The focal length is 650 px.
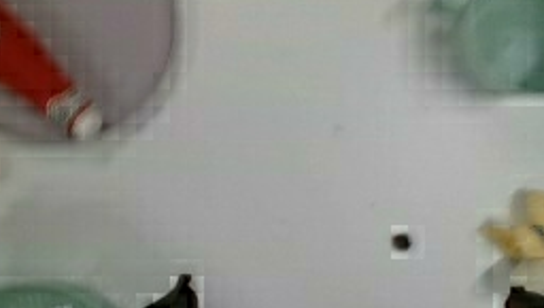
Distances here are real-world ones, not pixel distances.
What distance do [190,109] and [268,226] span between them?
0.443ft

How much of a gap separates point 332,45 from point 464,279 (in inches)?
10.20

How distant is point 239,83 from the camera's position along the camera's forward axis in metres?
0.63

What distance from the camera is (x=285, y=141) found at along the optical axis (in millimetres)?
637

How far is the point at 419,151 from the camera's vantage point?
2.129 feet

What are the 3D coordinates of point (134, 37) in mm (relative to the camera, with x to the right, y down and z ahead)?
(-126, -108, 603)

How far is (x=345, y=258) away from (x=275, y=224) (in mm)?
76

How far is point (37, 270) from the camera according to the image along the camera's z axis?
1.965ft

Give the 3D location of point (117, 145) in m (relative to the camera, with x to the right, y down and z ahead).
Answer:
(-0.146, -0.008, 0.616)

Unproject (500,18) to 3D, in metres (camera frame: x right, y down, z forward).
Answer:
(0.209, -0.125, 0.631)

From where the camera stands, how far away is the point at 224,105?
2.050 ft

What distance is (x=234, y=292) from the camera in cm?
62.2

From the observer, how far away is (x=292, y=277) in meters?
0.63

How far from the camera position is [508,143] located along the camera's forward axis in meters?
0.65

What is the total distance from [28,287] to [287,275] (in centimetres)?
24.5

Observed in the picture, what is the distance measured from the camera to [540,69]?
2.038 ft

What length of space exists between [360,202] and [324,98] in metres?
0.11

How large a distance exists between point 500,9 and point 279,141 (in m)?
0.23
